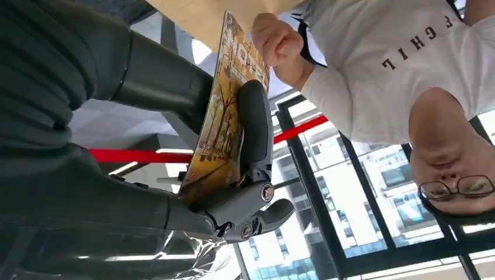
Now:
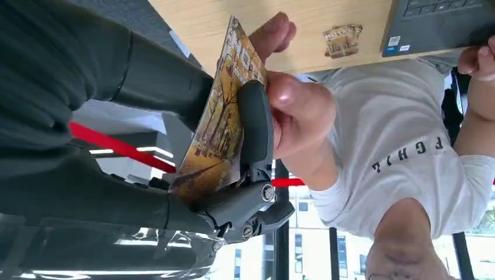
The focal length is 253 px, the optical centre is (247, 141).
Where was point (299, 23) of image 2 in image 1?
out of view
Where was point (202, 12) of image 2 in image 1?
out of view
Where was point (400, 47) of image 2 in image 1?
out of view
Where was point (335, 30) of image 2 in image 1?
out of view
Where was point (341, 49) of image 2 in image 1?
out of view
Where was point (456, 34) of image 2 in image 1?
out of view
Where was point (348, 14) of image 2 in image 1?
out of view
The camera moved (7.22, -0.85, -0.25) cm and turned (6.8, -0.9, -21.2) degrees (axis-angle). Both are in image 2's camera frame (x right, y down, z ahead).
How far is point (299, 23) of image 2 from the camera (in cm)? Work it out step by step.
In image 1: out of view, so can't triangulate
Estimated depth ≈ 44.1 cm
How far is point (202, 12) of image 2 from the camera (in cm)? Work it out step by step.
In image 1: out of view, so can't triangulate
Estimated depth ≈ 42.2 cm
